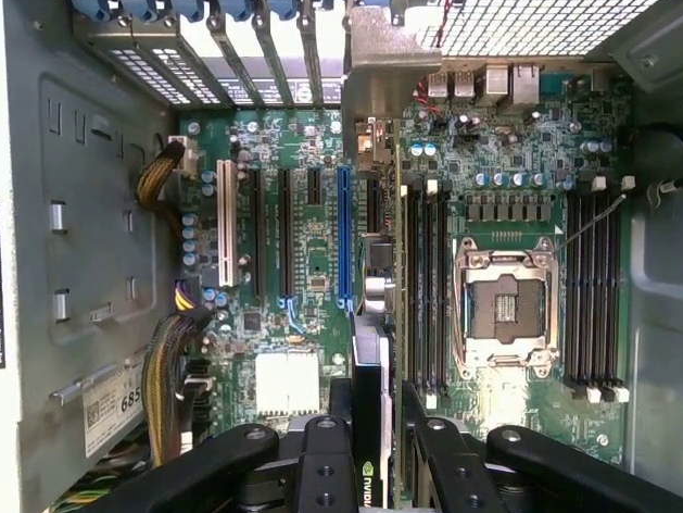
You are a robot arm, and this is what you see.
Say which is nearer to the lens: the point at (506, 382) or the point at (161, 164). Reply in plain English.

It looks like the point at (161, 164) is nearer.

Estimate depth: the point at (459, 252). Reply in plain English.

Estimated at 30.4cm.

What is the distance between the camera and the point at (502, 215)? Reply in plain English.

Depth: 29.8cm.

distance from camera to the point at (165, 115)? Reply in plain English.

That's 29.1cm.

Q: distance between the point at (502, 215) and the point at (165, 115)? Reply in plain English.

roughly 24.1cm

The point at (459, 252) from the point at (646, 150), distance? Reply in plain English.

Approximately 14.3cm.

